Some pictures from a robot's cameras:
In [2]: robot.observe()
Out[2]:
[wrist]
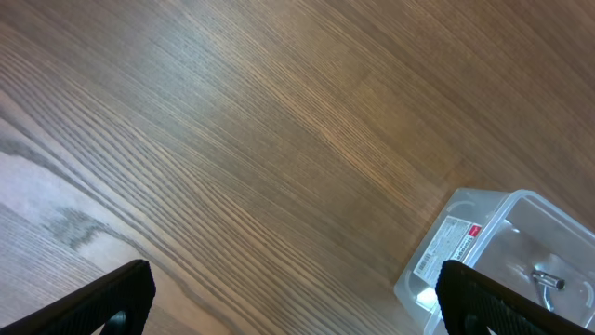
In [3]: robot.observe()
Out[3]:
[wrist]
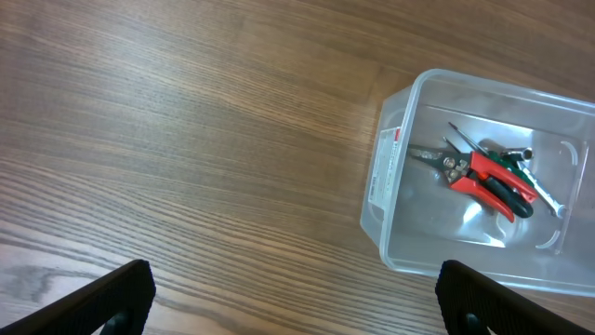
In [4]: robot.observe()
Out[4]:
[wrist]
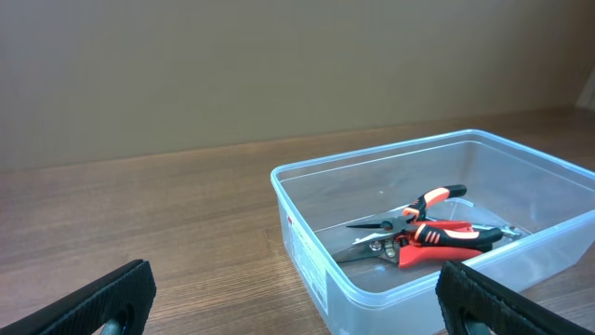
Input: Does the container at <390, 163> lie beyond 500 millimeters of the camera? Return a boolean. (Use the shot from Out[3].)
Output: False
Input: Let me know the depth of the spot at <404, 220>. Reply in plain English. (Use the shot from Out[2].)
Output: Around 379 millimeters.
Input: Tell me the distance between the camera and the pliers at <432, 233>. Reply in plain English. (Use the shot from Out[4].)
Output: The depth is 331 millimeters.
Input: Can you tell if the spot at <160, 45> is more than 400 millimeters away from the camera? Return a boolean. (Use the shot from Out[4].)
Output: True
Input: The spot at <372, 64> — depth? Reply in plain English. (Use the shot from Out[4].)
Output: Depth: 632 millimeters.
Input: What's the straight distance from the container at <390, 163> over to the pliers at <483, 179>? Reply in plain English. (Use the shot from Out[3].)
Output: Somewhere around 156 millimeters.
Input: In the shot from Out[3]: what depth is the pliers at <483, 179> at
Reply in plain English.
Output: The depth is 357 millimeters.
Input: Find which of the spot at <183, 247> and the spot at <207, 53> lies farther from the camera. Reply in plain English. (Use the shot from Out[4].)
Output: The more distant is the spot at <207, 53>.
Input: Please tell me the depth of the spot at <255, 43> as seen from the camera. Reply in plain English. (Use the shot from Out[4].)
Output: 547 millimeters, roughly.
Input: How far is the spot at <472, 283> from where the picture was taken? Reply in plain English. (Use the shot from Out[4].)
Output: Looks like 77 millimeters.
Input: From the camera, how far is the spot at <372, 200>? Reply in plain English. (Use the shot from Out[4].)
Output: I'd say 400 millimeters.
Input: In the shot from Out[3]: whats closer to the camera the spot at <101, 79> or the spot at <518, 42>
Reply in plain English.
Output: The spot at <101, 79> is closer to the camera.
